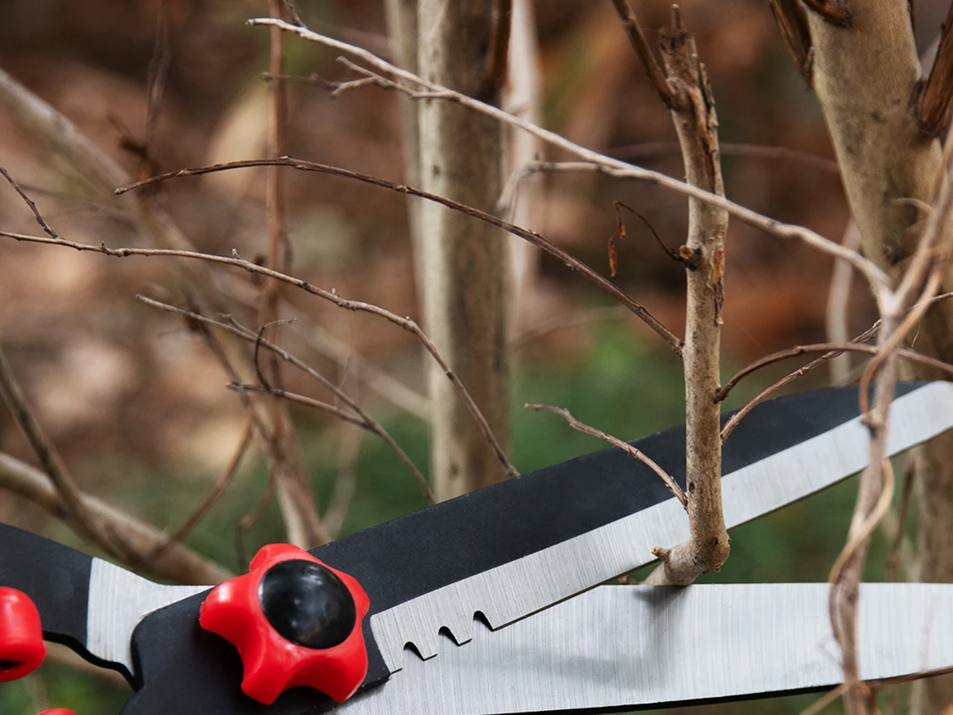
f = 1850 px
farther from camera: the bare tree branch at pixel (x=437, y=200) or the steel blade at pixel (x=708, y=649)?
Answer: steel blade
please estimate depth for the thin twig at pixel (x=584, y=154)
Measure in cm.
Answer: 44.7
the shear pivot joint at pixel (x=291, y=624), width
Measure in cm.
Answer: 4.4
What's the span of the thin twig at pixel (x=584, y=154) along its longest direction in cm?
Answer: 16.2
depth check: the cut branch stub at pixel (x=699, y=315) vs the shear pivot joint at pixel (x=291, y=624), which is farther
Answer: shear pivot joint
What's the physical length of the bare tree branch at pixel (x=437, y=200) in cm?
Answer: 14.5
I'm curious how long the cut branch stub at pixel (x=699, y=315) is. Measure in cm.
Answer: 13.1
